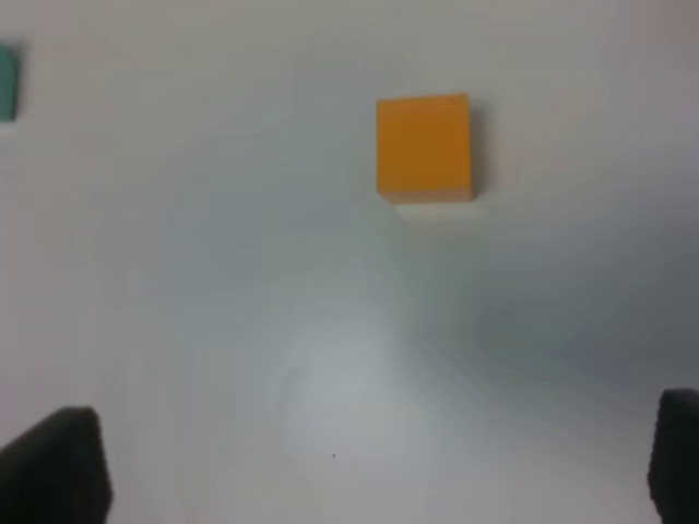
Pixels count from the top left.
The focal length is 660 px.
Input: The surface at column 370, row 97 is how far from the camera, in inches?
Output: 13.3 in
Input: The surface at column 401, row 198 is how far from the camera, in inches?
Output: 11.9 in
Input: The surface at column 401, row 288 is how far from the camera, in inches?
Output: 12.7 in
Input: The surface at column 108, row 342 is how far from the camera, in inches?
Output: 14.1 in
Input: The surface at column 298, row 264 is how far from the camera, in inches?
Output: 13.3 in
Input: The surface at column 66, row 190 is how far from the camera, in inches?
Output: 14.8 in
